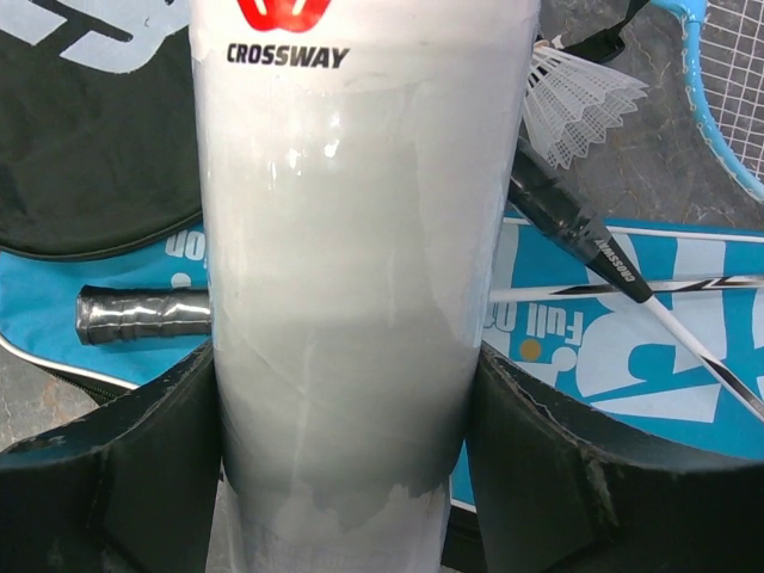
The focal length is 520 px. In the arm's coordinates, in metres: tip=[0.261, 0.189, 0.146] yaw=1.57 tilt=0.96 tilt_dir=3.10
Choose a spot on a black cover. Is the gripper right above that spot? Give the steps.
Black cover: at (36, 134)
Going straight down, the gripper lands at: (346, 346)
Gap right in the image ≈ -0.144 m
Gap up in the image ≈ 0.098 m
Image right, in the arm's axes = (cos(yaw), sin(yaw)) = (cos(1.57), sin(1.57)) = (0.001, 1.000)
Image up, in the arm's axes = (-sin(yaw), cos(yaw)) = (-1.000, 0.001)
Move = gap right × image right + gap up × image up = -0.144 × (0.001, 1.000) + 0.098 × (-1.000, 0.001) = (-0.098, -0.144) m
New position = tip + move = (0.261, 0.189) + (-0.098, -0.144) = (0.163, 0.045) m
Length of the move = √((-0.098)² + (-0.144)²) = 0.174 m
Lined up (within 0.02 m)? 0.174 ≥ 0.02, so no
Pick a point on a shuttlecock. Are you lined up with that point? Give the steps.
Shuttlecock: at (580, 96)
Going straight down, the gripper lands at: (346, 346)
Gap right in the image ≈ 0.116 m
Gap up in the image ≈ 0.114 m
Image right, in the arm's axes = (cos(yaw), sin(yaw)) = (cos(1.57), sin(1.57)) = (0.001, 1.000)
Image up, in the arm's axes = (-sin(yaw), cos(yaw)) = (-1.000, 0.001)
Move = gap right × image right + gap up × image up = 0.116 × (0.001, 1.000) + 0.114 × (-1.000, 0.001) = (-0.114, 0.116) m
New position = tip + move = (0.261, 0.189) + (-0.114, 0.116) = (0.147, 0.305) m
Length of the move = √((-0.114)² + 0.116²) = 0.163 m
Lined up (within 0.02 m)? 0.163 ≥ 0.02, so no
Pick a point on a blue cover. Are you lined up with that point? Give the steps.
Blue cover: at (591, 345)
Going straight down, the gripper lands at: (346, 346)
Gap right in the image ≈ 0.137 m
Gap up in the image ≈ -0.006 m
Image right, in the arm's axes = (cos(yaw), sin(yaw)) = (cos(1.57), sin(1.57)) = (0.001, 1.000)
Image up, in the arm's axes = (-sin(yaw), cos(yaw)) = (-1.000, 0.001)
Move = gap right × image right + gap up × image up = 0.137 × (0.001, 1.000) + (-0.006) × (-1.000, 0.001) = (0.006, 0.137) m
New position = tip + move = (0.261, 0.189) + (0.006, 0.137) = (0.267, 0.326) m
Length of the move = √(0.006² + 0.137²) = 0.137 m
Lined up (within 0.02 m)? 0.137 ≥ 0.02, so no
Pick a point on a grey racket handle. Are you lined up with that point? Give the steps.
Grey racket handle: at (141, 313)
Going straight down, the gripper lands at: (346, 346)
Gap right in the image ≈ -0.094 m
Gap up in the image ≈ 0.012 m
Image right, in the arm's axes = (cos(yaw), sin(yaw)) = (cos(1.57), sin(1.57)) = (0.001, 1.000)
Image up, in the arm's axes = (-sin(yaw), cos(yaw)) = (-1.000, 0.001)
Move = gap right × image right + gap up × image up = -0.094 × (0.001, 1.000) + 0.012 × (-1.000, 0.001) = (-0.012, -0.094) m
New position = tip + move = (0.261, 0.189) + (-0.012, -0.094) = (0.249, 0.095) m
Length of the move = √((-0.012)² + (-0.094)²) = 0.095 m
Lined up (within 0.02 m)? 0.095 ≥ 0.02, so no
